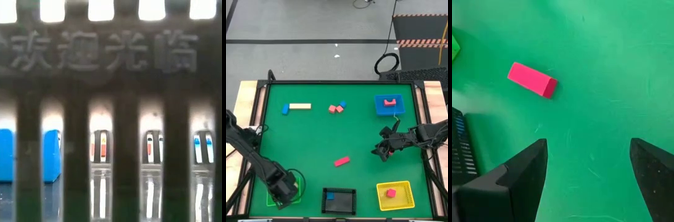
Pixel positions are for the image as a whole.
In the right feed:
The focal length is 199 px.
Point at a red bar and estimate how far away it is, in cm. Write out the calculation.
Position in the image: (532, 80)
Edges: (528, 89), (537, 70)
Size in pixels = sqrt((537 - 528)^2 + (89 - 70)^2) = 21 px
Actual size: about 2.5 cm
Distance = focal length * actual size / size in pixels = 199 * 2.5 / 21 = 23.7 cm
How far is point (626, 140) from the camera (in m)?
0.184
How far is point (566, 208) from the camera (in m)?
0.204
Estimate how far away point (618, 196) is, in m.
0.178
